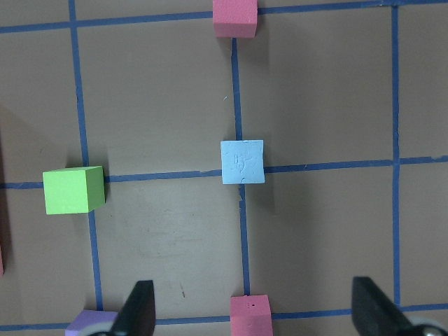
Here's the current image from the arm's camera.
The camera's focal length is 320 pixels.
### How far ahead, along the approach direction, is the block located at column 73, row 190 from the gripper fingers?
28.8 cm

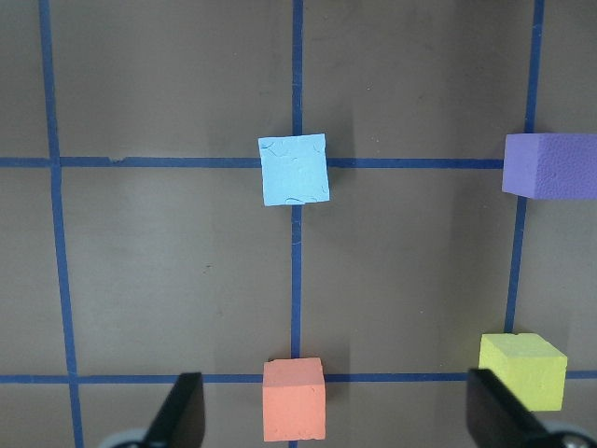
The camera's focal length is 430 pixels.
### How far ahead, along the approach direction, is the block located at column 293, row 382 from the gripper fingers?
25.5 cm

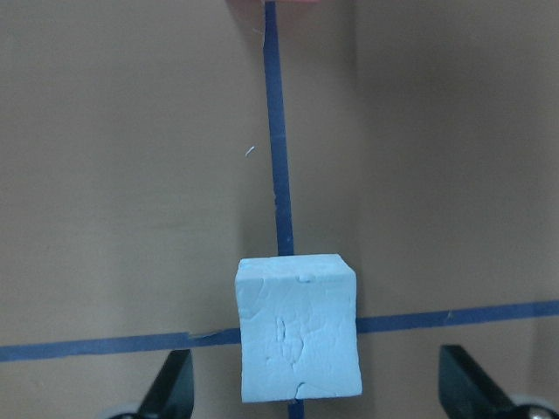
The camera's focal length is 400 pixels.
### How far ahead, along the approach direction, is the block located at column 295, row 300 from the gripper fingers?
3.5 cm

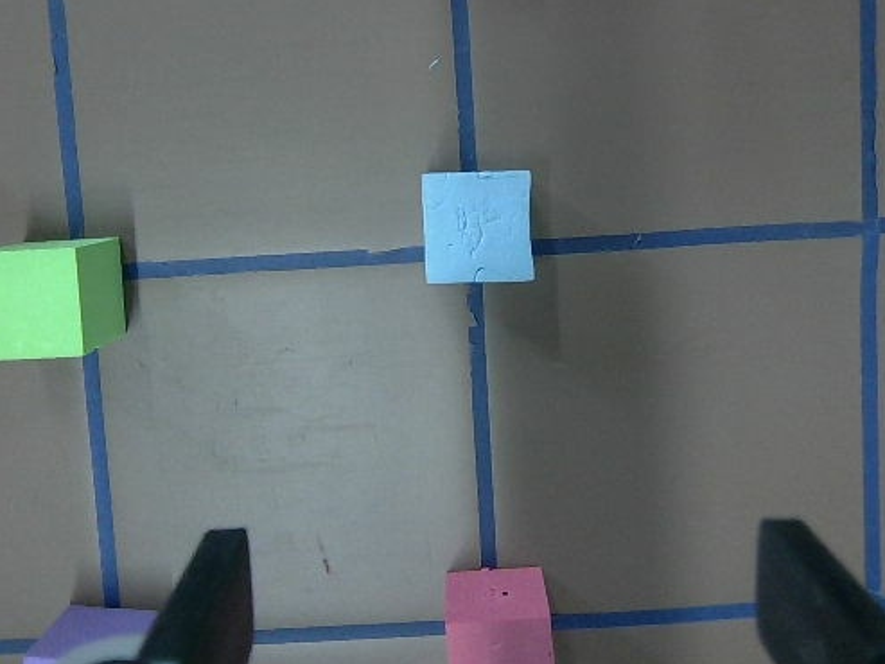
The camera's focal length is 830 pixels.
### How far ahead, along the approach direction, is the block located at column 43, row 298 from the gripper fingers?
28.9 cm

